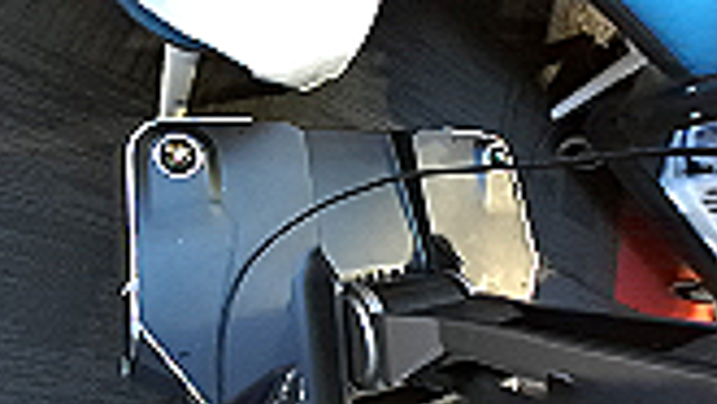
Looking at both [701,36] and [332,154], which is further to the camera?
[701,36]

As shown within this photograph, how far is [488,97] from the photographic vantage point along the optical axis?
119.2 centimetres

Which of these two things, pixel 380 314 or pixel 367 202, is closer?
pixel 380 314

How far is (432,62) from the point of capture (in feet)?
3.664

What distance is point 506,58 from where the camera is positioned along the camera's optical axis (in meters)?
1.254

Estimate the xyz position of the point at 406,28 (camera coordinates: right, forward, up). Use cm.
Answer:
(13.2, 109.5, 48.1)

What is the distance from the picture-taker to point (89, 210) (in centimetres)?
67.6

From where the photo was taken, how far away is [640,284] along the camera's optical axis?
52.44 inches

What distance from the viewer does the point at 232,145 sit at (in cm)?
52.1

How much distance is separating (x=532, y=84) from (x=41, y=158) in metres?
1.310

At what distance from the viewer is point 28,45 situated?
0.675 metres

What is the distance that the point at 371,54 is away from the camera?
1.028 meters

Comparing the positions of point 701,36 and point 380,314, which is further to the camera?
point 701,36

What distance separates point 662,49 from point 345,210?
88.6 centimetres

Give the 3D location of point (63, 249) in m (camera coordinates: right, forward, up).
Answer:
(-0.506, 0.651, -0.082)

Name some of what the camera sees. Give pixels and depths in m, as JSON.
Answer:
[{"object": "garment", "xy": [262, 32], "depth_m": 0.390}]

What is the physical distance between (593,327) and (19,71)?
36.01 inches

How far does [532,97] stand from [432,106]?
1.331ft
